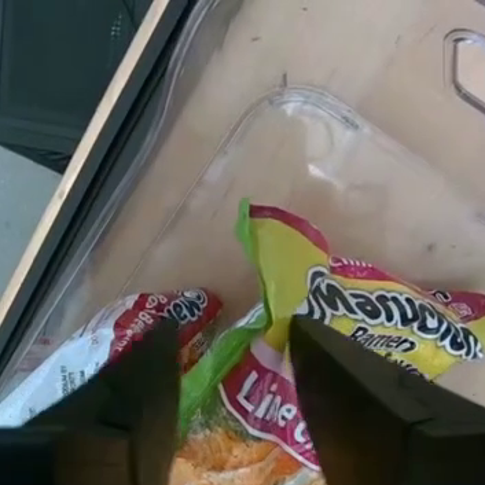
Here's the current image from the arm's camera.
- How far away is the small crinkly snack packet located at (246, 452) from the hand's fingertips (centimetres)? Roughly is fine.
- around 4 centimetres
